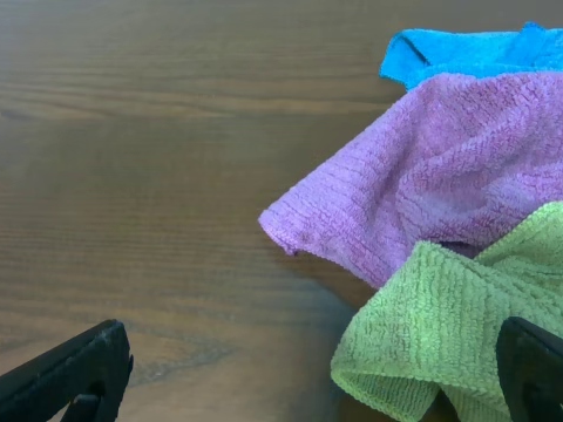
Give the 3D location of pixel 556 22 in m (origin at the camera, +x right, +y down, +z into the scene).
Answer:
(0.259, -0.177, 0.337)

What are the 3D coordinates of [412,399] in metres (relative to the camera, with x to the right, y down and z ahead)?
(0.058, 0.083, 0.163)

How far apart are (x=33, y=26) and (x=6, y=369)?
1.253 ft

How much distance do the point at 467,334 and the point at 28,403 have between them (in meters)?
0.12

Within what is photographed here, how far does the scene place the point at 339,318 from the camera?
20.4 centimetres

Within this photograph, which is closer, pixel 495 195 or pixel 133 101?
pixel 495 195

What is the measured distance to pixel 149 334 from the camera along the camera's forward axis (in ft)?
0.70

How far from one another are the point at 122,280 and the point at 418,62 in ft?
0.88

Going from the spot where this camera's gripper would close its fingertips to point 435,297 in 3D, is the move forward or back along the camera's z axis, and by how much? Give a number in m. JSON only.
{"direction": "forward", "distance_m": 0.042}

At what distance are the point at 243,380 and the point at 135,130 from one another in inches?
8.44

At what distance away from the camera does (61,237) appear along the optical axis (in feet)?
0.85

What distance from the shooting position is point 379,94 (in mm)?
304

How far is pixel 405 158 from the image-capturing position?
22.0 cm

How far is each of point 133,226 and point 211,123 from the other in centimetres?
10.3

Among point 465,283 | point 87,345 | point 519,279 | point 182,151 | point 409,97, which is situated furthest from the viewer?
point 182,151

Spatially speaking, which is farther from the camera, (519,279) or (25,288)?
(25,288)

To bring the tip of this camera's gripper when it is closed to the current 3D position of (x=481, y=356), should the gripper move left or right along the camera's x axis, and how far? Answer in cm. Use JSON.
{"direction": "right", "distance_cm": 6.0}

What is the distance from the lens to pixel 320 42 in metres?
0.35

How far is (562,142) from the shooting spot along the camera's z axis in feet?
0.64

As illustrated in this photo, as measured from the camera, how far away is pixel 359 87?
1.023 ft

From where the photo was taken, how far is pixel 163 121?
31.4cm

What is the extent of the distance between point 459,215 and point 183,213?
6.69 inches

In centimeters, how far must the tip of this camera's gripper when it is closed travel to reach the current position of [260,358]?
11.2

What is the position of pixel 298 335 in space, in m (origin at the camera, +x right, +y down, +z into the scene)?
(0.009, 0.066, 0.202)

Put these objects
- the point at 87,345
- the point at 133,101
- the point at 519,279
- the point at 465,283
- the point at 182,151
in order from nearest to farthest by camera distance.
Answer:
the point at 87,345, the point at 465,283, the point at 519,279, the point at 182,151, the point at 133,101

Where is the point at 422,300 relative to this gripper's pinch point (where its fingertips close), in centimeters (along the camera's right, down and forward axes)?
(4.6, -0.1, 4.4)
